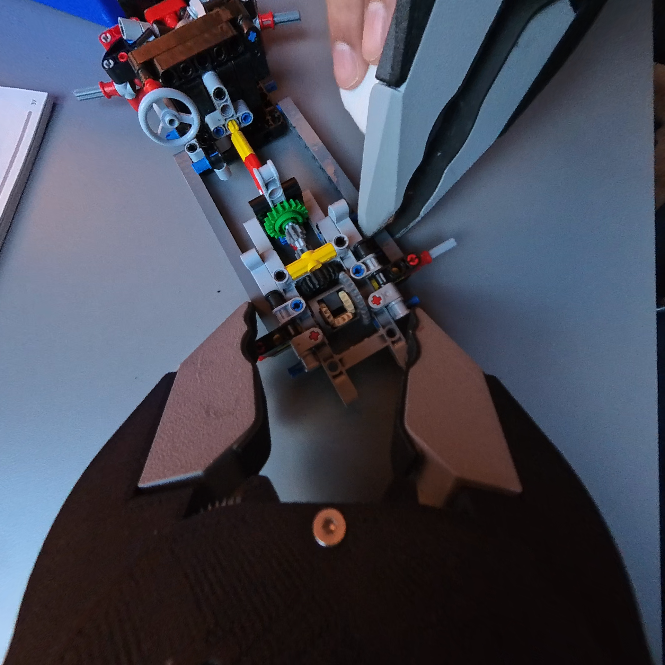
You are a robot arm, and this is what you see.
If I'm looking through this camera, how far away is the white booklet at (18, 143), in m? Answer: about 0.16 m
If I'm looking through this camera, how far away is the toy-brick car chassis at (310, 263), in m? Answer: about 0.13 m
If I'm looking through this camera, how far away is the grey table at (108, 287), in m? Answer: about 0.15 m
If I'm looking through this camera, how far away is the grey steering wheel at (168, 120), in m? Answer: about 0.12 m
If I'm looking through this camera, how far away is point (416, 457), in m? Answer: about 0.07 m
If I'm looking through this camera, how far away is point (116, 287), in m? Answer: about 0.15 m
